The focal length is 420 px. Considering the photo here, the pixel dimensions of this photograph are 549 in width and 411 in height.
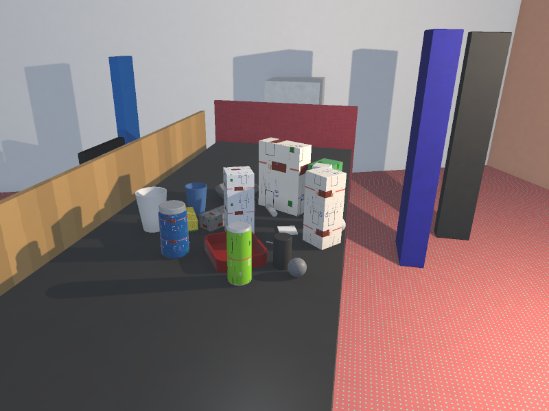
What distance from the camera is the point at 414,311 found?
6.796 feet

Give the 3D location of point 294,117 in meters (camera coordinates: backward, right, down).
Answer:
(-2.087, 0.096, -0.434)

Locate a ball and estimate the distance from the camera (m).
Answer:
[297, 267], 0.942 m

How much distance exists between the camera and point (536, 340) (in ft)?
6.193

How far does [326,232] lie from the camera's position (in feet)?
3.544

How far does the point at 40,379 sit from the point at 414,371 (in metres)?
1.437

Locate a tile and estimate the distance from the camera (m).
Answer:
[287,229], 1.190 m

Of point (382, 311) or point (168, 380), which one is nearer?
point (168, 380)

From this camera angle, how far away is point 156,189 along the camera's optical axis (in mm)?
1193

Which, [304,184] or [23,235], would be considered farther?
[304,184]

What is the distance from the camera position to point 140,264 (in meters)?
1.004

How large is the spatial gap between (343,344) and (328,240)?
919 millimetres

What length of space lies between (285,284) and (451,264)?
1.888 m

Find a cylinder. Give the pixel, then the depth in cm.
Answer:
[282,250], 97.2 cm

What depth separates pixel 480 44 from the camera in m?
2.394

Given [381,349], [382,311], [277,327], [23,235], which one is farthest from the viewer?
[382,311]

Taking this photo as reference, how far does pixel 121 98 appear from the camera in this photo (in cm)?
271.8

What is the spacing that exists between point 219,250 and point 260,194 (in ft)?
1.110

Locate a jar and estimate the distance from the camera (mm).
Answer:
(173,229), 998 mm

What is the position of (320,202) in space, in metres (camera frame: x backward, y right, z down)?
(-1.053, 0.115, -0.008)

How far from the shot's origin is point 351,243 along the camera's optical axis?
9.011 ft
